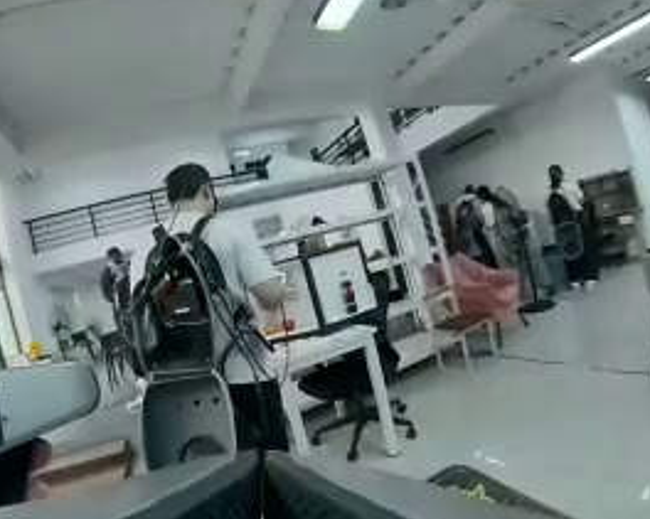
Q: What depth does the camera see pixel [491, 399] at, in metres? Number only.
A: 2.220
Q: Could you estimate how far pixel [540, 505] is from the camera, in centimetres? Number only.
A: 55.9
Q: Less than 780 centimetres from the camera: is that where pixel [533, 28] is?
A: yes
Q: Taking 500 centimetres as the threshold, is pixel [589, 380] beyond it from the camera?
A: no
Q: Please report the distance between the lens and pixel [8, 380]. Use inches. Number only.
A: 4.3
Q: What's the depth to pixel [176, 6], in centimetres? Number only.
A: 181.5
